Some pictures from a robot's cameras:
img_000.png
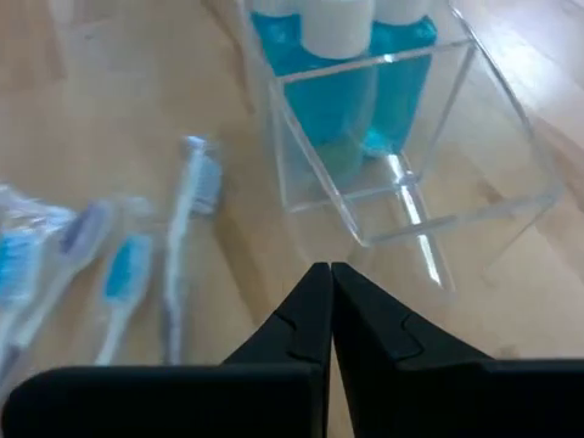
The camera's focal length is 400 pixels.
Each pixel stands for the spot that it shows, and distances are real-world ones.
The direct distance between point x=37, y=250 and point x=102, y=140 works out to 7.2 centimeters.
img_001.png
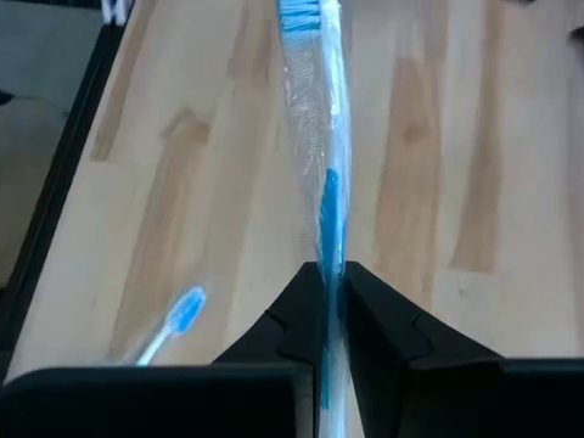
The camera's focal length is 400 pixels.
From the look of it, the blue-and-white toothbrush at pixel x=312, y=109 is 10.9 centimeters from the camera.
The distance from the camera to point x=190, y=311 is 26.7 centimeters.
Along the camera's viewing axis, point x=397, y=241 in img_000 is 17.8 centimeters out.
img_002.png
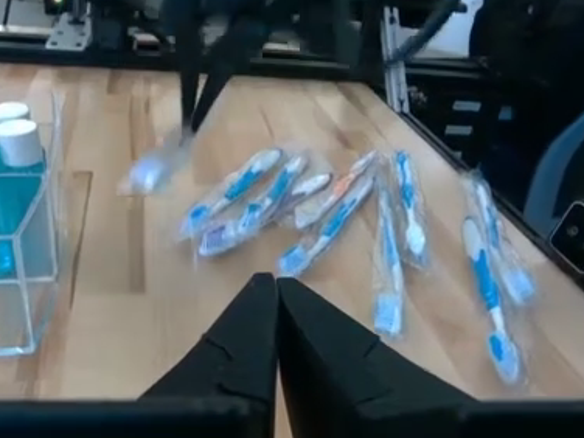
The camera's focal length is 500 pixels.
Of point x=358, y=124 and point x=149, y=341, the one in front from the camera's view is point x=149, y=341.
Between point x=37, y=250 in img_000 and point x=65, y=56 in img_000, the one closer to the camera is point x=37, y=250 in img_000.
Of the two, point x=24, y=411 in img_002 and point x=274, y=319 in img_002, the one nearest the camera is point x=24, y=411 in img_002.
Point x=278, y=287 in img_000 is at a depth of 16.9 centimeters.
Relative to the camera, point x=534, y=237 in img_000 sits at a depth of 17.8 centimeters.
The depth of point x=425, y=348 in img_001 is 6.2 centimeters.
